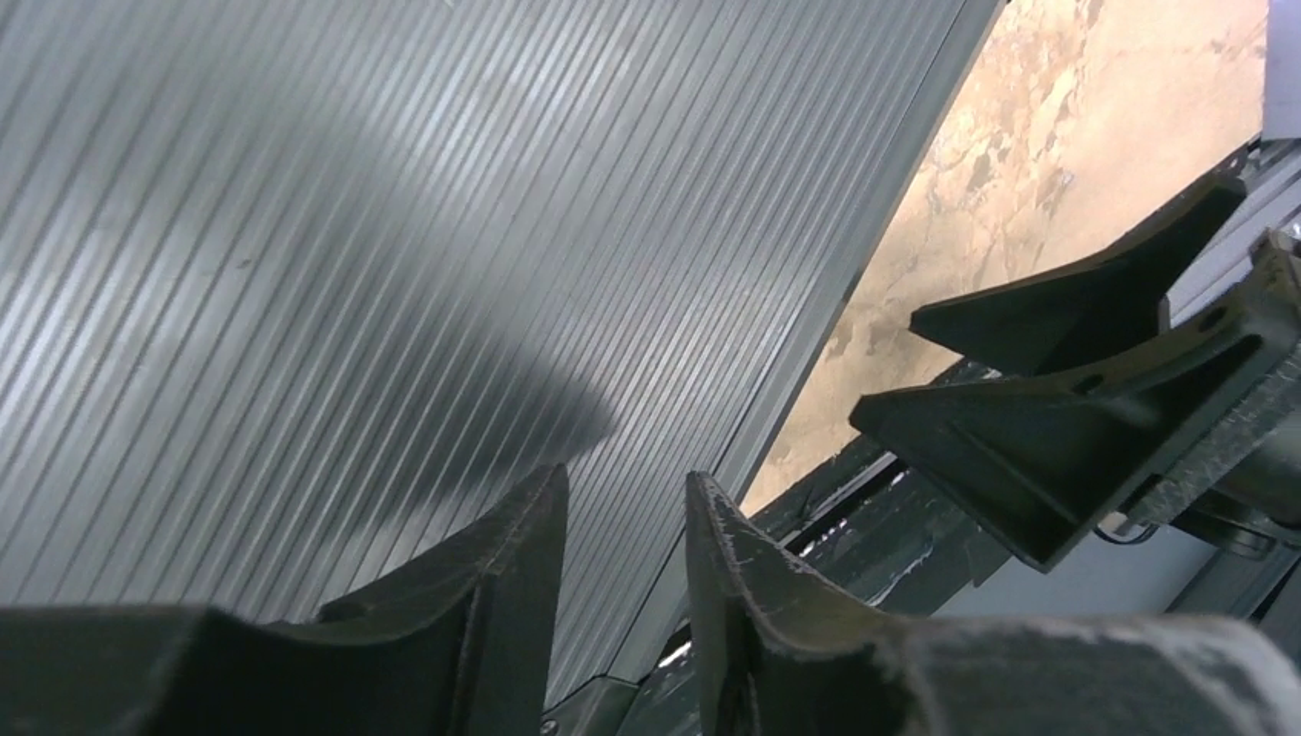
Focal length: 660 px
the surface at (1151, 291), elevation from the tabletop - 1.6 centimetres
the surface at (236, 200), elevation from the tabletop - 0.0 centimetres
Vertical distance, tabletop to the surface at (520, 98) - 0.0 centimetres
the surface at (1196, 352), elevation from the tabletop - 7.0 centimetres
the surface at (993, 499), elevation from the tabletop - 2.4 centimetres
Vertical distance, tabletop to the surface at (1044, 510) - 3.7 centimetres
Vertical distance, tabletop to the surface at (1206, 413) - 7.3 centimetres
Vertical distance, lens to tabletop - 15.1 centimetres
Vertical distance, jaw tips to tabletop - 2.7 centimetres
